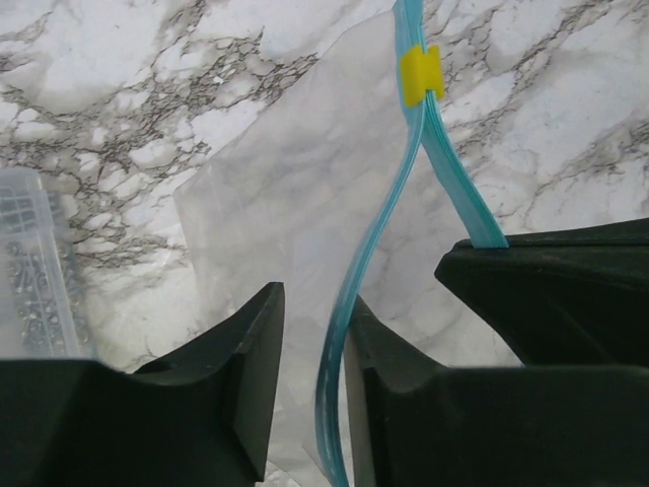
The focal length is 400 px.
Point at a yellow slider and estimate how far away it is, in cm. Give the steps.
Location: (421, 76)
Edge pixels: (418, 43), (424, 97)
Apparent size = √((424 - 418)² + (97 - 43)²) = 54 px
Actual size ≈ 1.5 cm
Depth = focal length × actual size / apparent size = 400 × 1.5 / 54 = 11.1 cm
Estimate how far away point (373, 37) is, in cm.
33.3
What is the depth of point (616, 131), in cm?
34.5
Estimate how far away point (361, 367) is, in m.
0.08
